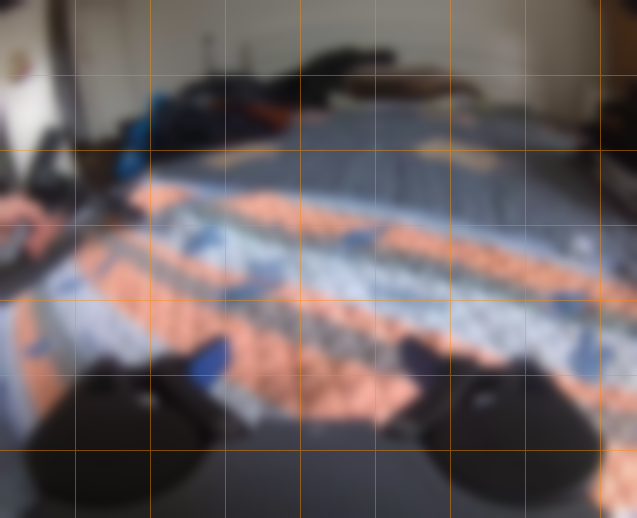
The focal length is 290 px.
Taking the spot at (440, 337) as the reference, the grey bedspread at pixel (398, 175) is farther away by 28 cm.
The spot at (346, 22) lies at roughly 119 cm from the camera.
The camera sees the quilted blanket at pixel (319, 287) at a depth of 26 cm.
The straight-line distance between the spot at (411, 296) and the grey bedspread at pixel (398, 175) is 31 cm.
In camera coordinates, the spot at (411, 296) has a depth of 23 cm.
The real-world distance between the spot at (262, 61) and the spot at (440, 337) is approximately 183 cm.
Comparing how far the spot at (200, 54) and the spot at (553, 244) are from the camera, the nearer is the spot at (553, 244).
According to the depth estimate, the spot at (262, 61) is 144 cm from the camera.
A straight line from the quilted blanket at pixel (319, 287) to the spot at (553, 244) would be 30 cm long.
